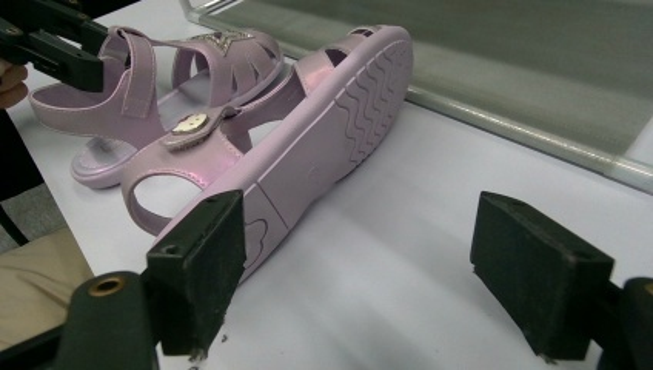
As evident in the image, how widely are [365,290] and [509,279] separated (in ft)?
0.24

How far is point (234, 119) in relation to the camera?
7.18 inches

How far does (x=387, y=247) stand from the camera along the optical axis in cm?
16.2

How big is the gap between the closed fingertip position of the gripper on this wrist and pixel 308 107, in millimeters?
53

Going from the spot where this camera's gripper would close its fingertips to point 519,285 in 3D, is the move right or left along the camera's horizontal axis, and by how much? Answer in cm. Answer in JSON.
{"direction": "right", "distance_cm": 3.8}

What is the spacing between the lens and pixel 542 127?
0.19 metres

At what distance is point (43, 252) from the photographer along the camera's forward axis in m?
0.31

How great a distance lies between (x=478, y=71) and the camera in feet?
0.79

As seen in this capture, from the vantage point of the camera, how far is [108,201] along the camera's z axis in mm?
220

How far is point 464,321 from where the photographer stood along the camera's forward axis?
0.13 meters

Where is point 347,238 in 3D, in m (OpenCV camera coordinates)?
(0.011, 0.027, 0.169)

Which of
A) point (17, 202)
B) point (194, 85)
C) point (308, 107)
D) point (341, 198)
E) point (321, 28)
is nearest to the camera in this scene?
point (308, 107)

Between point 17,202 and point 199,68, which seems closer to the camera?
point 199,68

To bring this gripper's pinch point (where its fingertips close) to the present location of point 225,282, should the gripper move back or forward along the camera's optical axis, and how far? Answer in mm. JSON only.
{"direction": "back", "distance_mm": 31}

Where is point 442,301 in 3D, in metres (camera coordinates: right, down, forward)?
(0.049, 0.049, 0.140)

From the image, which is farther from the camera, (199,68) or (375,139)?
(199,68)

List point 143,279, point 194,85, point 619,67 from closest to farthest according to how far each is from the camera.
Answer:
point 143,279
point 619,67
point 194,85

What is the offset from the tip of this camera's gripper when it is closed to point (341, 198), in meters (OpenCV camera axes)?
(0.000, 0.001, 0.075)

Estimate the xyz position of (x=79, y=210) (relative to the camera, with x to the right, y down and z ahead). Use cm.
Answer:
(-16.3, 1.7, 22.0)

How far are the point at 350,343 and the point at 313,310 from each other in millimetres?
21

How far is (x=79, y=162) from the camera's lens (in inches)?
9.05

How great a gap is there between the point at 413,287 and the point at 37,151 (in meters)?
0.32

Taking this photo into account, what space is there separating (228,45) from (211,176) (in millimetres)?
158

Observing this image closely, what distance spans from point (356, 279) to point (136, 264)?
0.395 ft

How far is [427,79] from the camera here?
0.801ft

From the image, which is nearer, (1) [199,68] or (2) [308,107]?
(2) [308,107]

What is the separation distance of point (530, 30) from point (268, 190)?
10.15 inches
